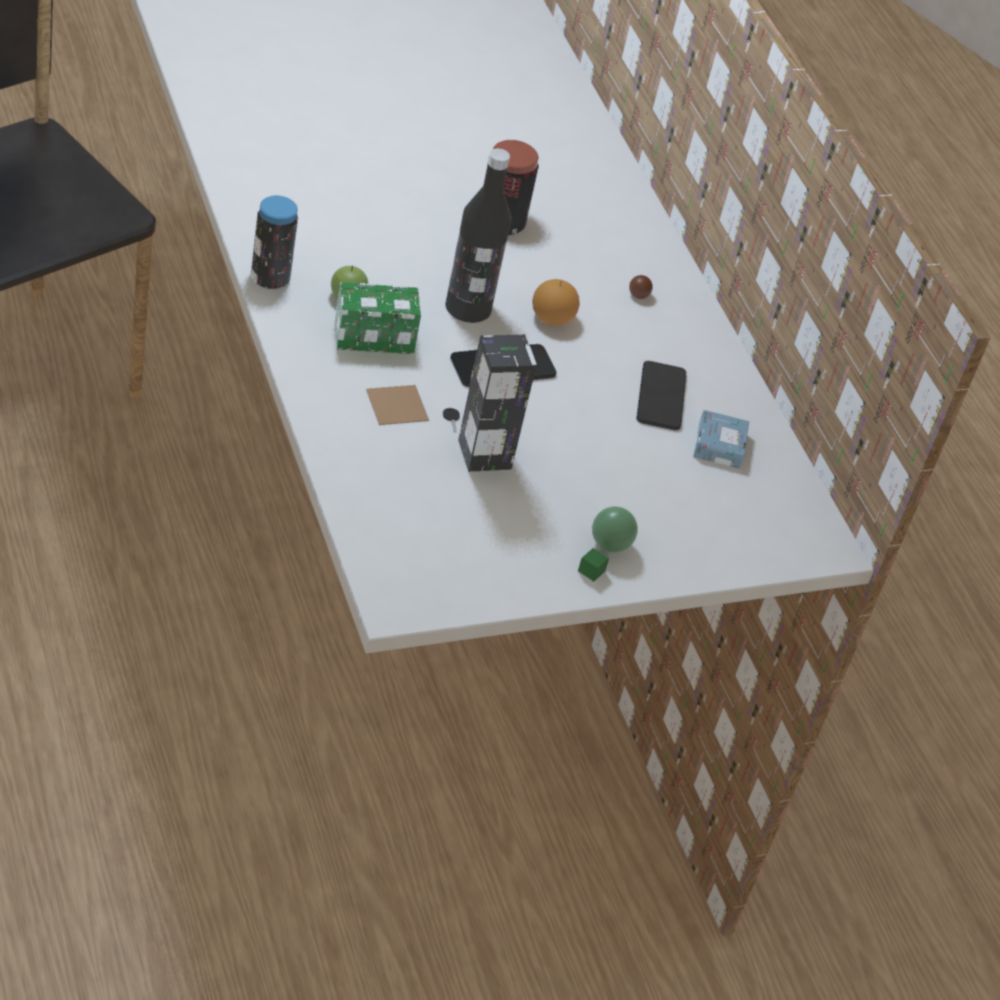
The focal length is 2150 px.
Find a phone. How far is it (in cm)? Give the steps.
Location: (661, 395)
Endpoints: (639, 392), (683, 398)
Size in the image = sqrt((683 - 639)**2 + (398 - 392)**2) = 44 px
True size ~ 7.1 cm
Distance from the camera = focal length * true size / size in the image = 2150 * 7.1 / 44 = 346.9 cm
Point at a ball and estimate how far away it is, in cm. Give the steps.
Location: (614, 529)
Endpoints: (592, 529), (637, 529)
Size in the image = 637 - 592 = 45 px
True size ~ 6.4 cm
Distance from the camera = focal length * true size / size in the image = 2150 * 6.4 / 45 = 305.8 cm
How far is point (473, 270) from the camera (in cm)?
334.2
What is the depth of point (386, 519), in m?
3.08
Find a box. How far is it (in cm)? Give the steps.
Location: (496, 402)
Endpoints: (467, 396), (525, 409)
Size in the image = sqrt((525 - 467)**2 + (409 - 396)**2) = 59 px
True size ~ 9.0 cm
Distance from the camera = focal length * true size / size in the image = 2150 * 9.0 / 59 = 328.0 cm
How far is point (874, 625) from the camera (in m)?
4.43
